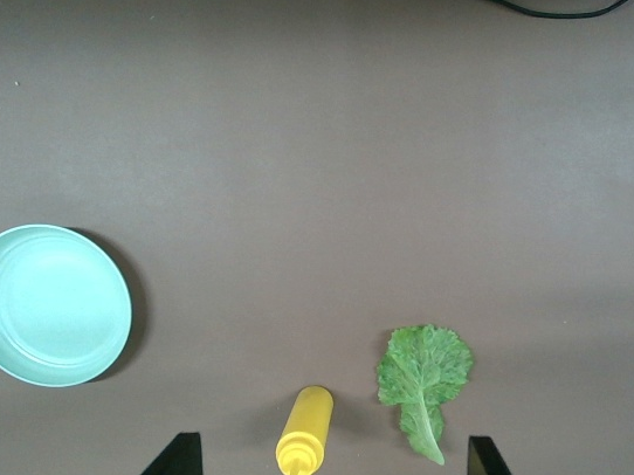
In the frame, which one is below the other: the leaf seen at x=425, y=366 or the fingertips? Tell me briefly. In the frame, the fingertips are below the leaf seen at x=425, y=366.
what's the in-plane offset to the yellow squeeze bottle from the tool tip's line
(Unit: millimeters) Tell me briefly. I'd say 52 mm to the left and 132 mm down.
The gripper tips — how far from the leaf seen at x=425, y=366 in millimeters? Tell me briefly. Estimated at 399 mm.
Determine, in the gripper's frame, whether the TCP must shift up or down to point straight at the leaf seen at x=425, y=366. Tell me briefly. Shift down.
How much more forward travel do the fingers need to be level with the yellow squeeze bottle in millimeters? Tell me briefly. About 252 mm along the axis.
